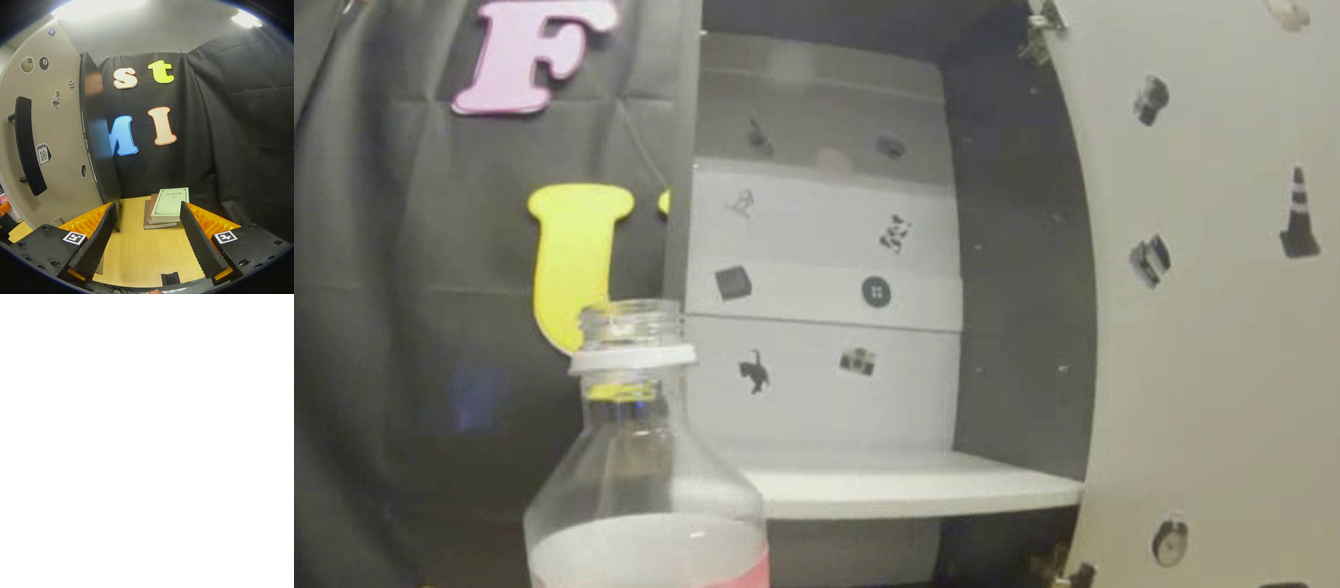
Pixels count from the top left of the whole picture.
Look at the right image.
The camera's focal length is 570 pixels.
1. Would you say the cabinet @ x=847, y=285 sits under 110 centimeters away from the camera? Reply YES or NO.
YES
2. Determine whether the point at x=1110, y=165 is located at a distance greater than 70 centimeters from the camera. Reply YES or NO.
NO
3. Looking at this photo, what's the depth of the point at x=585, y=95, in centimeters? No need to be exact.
Close to 96 centimeters.
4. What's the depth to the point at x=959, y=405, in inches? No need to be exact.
Around 29 inches.
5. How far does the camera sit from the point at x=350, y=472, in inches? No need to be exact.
26 inches.
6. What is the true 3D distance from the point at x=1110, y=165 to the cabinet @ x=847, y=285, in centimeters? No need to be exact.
Best guess: 38 centimeters.
